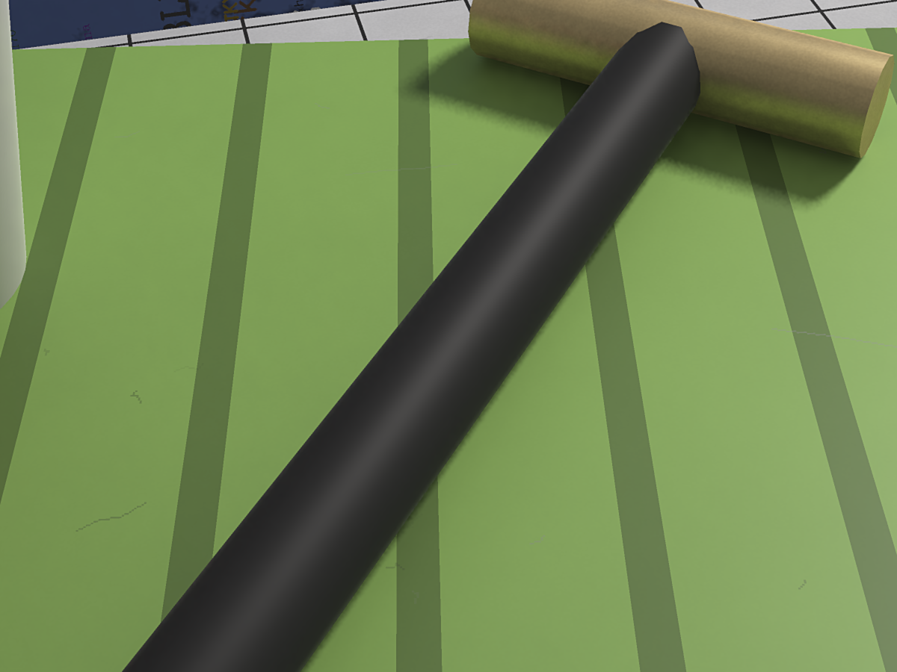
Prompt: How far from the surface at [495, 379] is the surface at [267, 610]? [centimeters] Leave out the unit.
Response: 7.8

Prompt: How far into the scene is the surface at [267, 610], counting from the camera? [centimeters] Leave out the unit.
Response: 26.3

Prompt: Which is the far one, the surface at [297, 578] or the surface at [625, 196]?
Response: surface at [625, 196]

